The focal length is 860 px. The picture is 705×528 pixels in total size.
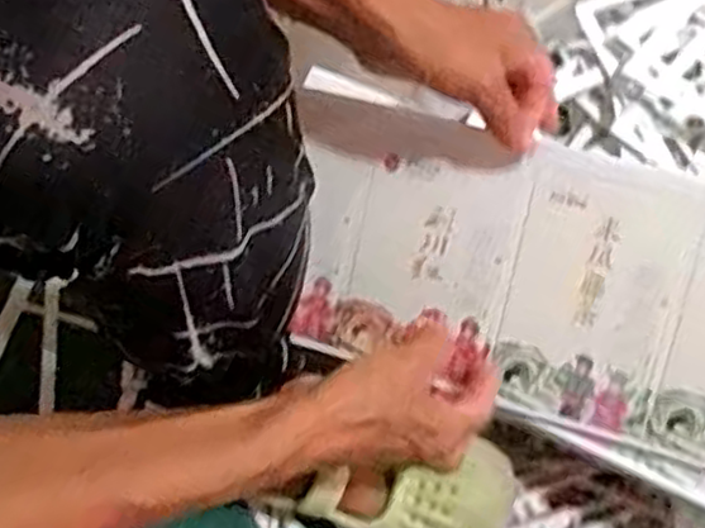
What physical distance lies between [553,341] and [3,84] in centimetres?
36.4

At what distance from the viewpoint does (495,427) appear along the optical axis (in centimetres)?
60.9

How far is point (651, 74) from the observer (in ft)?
2.126

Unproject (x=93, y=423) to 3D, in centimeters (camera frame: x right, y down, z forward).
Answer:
(-11.2, 6.8, 37.5)

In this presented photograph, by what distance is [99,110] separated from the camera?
0.225m

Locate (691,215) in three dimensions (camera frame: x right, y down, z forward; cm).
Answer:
(18.4, -2.6, 46.4)

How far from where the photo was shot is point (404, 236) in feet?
1.701

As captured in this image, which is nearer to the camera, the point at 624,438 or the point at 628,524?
the point at 624,438

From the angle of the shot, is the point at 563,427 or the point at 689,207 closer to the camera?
the point at 689,207

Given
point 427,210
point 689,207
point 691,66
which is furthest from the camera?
point 691,66

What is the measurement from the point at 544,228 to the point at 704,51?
0.301 m

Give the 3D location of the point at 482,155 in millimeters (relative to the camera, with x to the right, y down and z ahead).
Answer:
(76, -63, 493)

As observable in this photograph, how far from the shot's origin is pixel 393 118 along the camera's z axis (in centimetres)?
50.2

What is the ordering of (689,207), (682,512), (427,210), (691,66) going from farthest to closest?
(691,66), (682,512), (427,210), (689,207)

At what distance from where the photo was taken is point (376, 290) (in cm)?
52.8

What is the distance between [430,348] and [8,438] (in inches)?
8.02

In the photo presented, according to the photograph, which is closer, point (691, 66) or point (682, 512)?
point (682, 512)

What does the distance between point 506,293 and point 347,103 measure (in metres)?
0.147

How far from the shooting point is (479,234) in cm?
50.6

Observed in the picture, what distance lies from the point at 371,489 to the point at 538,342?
149 millimetres

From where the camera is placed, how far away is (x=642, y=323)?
0.490m

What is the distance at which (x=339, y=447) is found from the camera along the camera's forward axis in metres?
0.400

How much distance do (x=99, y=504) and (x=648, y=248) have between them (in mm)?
312
